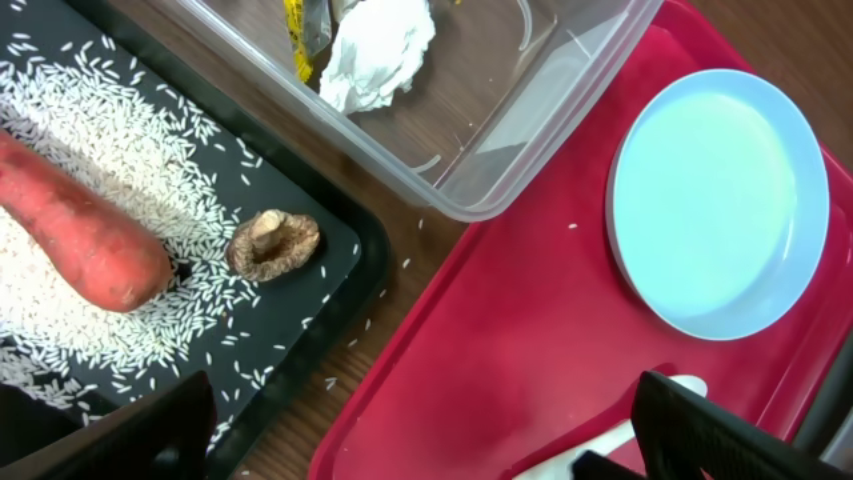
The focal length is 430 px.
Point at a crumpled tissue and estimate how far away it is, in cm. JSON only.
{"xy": [380, 47], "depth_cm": 22.6}
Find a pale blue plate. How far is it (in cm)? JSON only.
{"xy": [720, 200], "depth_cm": 31.5}
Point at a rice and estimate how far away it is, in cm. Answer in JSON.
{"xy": [80, 134], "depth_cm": 21.6}
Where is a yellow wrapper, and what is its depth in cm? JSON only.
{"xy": [304, 27], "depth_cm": 20.2}
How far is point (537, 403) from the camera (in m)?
0.283
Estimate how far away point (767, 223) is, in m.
0.326
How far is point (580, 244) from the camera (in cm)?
28.8
